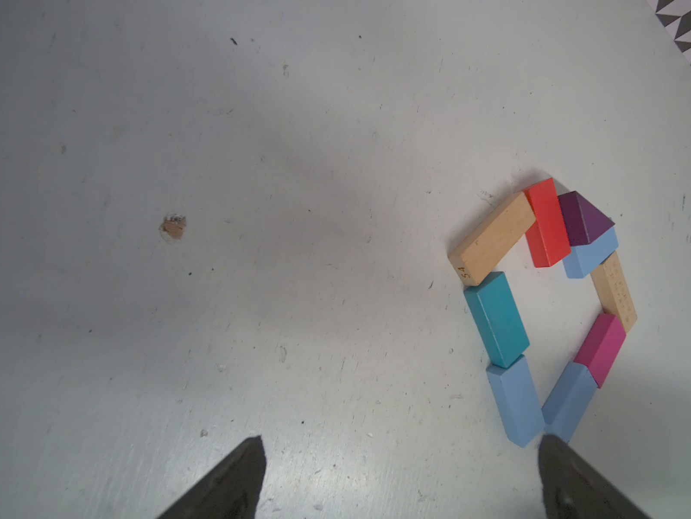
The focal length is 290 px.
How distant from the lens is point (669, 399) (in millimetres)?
303

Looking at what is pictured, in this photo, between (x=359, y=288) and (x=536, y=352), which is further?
(x=536, y=352)

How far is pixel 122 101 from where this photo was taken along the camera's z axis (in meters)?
0.142

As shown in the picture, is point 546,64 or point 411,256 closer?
point 411,256

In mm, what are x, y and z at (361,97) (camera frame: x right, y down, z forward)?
(11, -94, 183)

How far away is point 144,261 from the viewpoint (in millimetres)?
142

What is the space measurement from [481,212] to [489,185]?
22 millimetres

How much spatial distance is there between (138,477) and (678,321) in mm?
536

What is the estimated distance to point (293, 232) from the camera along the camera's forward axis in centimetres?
16.5

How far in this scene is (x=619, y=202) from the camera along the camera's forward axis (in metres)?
0.284

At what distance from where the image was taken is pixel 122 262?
139mm

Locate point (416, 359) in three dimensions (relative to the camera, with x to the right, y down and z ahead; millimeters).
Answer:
(48, 63, 190)

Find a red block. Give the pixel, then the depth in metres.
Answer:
[546,225], 0.219 metres

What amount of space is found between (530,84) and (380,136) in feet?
0.538

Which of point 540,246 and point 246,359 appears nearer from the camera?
point 246,359

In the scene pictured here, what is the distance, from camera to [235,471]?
8.0 centimetres

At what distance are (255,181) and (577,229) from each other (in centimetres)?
24.3

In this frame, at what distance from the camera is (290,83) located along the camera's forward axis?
0.168 meters
